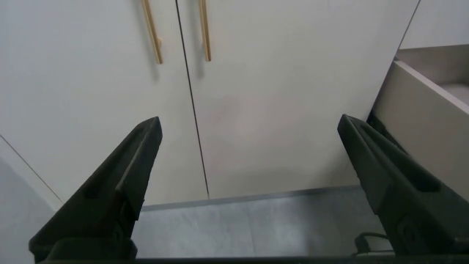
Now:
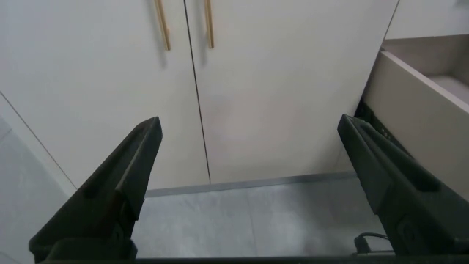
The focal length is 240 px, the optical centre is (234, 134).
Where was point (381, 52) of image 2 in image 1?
[394, 62]
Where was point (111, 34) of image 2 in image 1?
[95, 46]
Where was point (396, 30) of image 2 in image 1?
[412, 39]
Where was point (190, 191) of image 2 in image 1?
[188, 205]
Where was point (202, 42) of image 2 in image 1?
[198, 55]
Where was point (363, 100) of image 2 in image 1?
[373, 113]
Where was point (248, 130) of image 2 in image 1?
[249, 145]
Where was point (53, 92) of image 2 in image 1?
[34, 108]
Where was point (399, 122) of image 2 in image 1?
[414, 139]
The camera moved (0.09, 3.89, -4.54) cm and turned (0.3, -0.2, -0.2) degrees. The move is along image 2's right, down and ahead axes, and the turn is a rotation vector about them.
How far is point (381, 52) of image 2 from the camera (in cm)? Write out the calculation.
Match in image 1: (394, 62)
Lens distortion: small
With the camera's turn undone = (394, 62) rotated by (-0.3, 0.2, 0.2) degrees = (395, 64)
Disparity in x = 395 - 381 = 14 px
Pixels from centre = 395 - 234 = 161 px
Depth = (focal length · move right - pixels from centre · move ahead) / disparity = (240 · 0.09 - 161 · (-4.54)) / 14 = (21.6 - (-730.94)) / 14 = 752.54 / 14 = 53.8 cm
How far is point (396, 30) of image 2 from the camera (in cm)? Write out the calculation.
Match in image 1: (412, 39)
Lens distortion: small
With the camera's turn undone = (412, 39) rotated by (-0.3, 0.2, 0.2) degrees = (413, 41)
Disparity in x = 413 - 396 = 17 px
Pixels from centre = 413 - 234 = 179 px
Depth = (focal length · move right - pixels from centre · move ahead) / disparity = (240 · 0.09 - 179 · (-4.54)) / 17 = (21.6 - (-812.66)) / 17 = 834.26 / 17 = 49.1 cm
